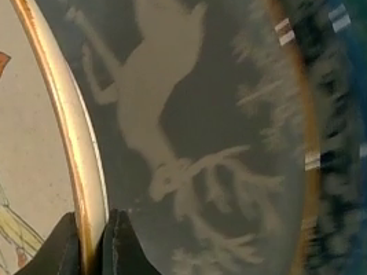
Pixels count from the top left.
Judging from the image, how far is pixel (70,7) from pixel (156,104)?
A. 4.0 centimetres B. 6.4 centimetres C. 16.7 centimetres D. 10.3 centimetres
B.
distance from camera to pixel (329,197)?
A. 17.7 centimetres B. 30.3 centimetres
A.
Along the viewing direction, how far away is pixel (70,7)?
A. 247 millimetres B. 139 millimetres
A.
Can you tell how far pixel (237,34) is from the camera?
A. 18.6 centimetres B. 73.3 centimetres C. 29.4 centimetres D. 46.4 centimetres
A.
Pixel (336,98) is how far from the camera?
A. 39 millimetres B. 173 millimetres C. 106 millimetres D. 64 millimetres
B.
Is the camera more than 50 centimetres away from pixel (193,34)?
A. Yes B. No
B.
